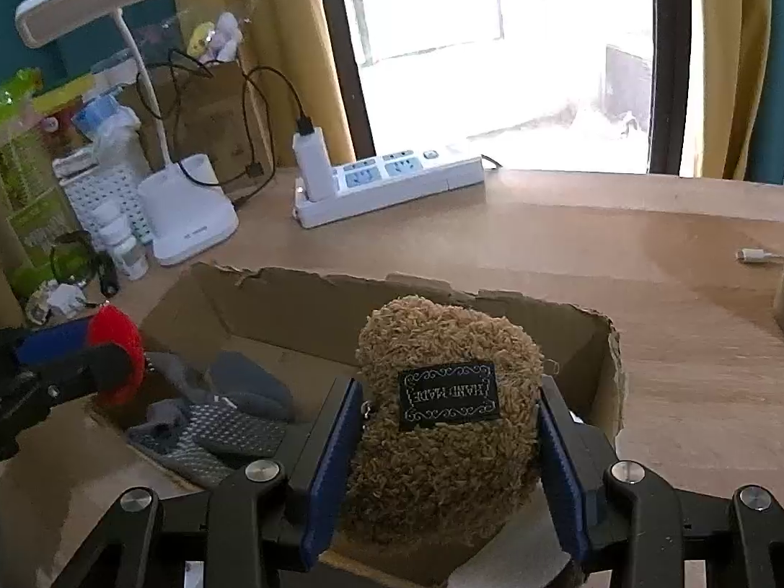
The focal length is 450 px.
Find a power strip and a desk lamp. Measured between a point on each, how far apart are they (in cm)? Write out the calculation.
Power strip: pixel (371, 183), depth ≈ 41.7 cm
Desk lamp: pixel (190, 216), depth ≈ 43.2 cm
Offset in the image plane ≈ 21.0 cm
Depth offset = 43.2 - 41.7 = 1.5 cm
Total distance = √(offset in the image plane² + depth offset²) = √(21.0² + 1.5²) = 21.1 cm
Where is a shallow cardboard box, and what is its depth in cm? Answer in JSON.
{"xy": [298, 323], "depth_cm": 26.3}
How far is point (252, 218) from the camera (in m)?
0.46
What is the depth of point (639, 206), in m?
0.37
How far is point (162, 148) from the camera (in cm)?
40.6
